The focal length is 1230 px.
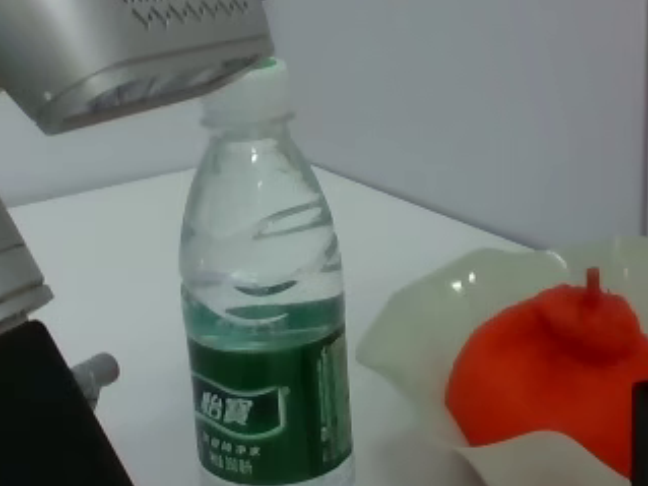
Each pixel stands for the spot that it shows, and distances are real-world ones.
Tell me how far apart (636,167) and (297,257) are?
302 mm

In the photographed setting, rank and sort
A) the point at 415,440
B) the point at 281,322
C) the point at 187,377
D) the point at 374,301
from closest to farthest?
the point at 281,322 → the point at 415,440 → the point at 187,377 → the point at 374,301

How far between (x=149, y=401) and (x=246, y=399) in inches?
6.27

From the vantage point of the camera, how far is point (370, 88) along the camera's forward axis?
2.871 ft

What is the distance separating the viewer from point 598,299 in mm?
483

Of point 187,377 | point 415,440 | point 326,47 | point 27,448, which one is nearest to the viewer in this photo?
point 27,448

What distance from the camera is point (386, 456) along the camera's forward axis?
0.527 metres

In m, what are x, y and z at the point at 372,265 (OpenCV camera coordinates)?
(0.030, 0.014, 0.750)

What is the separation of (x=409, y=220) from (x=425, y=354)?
1.010 feet

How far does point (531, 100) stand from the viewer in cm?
73.1

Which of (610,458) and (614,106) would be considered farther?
(614,106)

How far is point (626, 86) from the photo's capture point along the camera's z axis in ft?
2.176

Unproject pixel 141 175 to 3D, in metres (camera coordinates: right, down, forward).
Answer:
(-0.145, -0.053, 0.970)

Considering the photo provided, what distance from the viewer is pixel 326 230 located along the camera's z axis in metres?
0.442

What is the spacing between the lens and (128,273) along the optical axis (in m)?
0.758

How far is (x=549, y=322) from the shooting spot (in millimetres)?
483

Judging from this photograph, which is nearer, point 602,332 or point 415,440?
point 602,332

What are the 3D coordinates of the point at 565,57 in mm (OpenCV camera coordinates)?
(134, -103, 698)

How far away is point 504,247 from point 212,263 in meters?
0.371

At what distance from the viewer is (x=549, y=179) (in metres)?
0.733

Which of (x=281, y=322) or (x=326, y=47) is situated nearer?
(x=281, y=322)

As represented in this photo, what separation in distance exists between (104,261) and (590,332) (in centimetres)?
38.8

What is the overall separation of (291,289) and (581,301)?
0.122 meters
